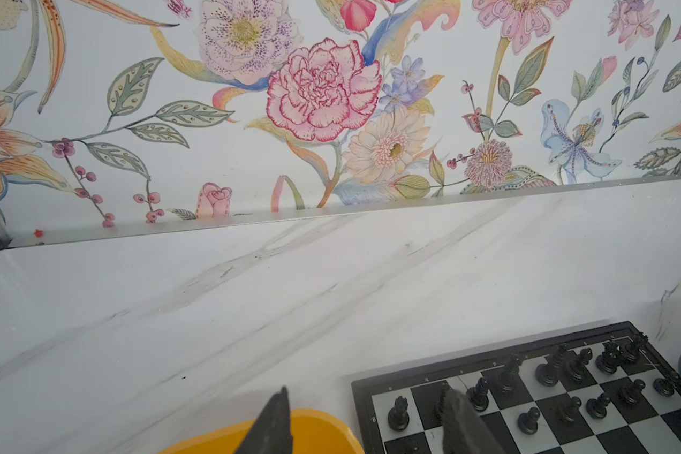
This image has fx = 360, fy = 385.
[request] Does a push to the right in the image carry the tiny black pawn seen at [596, 405] away from or toward the small black pawn seen at [399, 411]?
[reply] Away from
[request] If the tiny black pawn seen at [596, 405] got shoved away from the small black pawn seen at [399, 411], would it move to the right from the camera's view?
[reply] Yes
